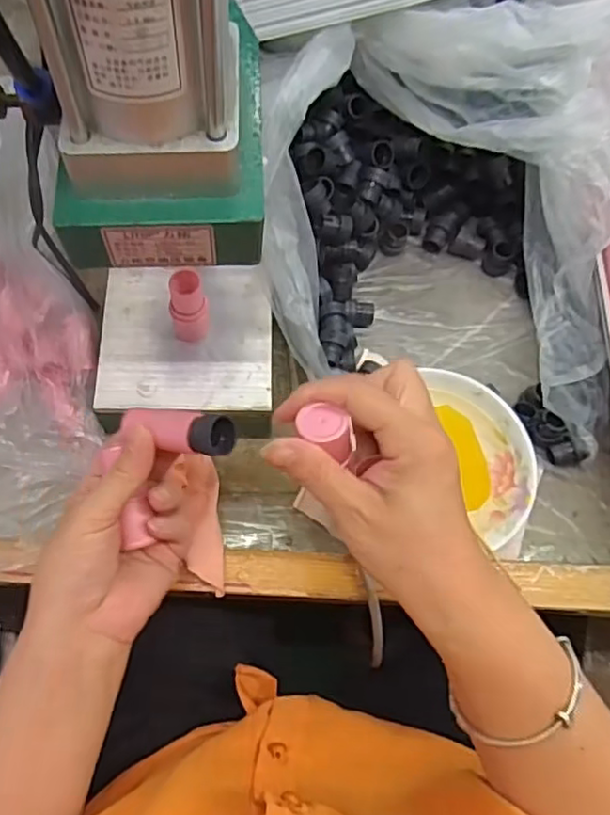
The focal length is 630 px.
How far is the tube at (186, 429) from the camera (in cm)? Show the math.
Edges: (121, 423), (236, 439)
True size ≈ 5.9 cm
Size in the image = sqrt((236 - 121)^2 + (439 - 423)^2) = 116 px
Distance = focal length * true size / size in the image = 630 * 5.9 / 116 = 32.0 cm
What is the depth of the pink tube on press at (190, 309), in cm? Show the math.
Edges: (188, 268), (189, 342)
True size ≈ 5.0 cm
Size in the image = sqrt((189 - 188)^2 + (342 - 268)^2) = 74 px
Distance = focal length * true size / size in the image = 630 * 5.0 / 74 = 42.6 cm
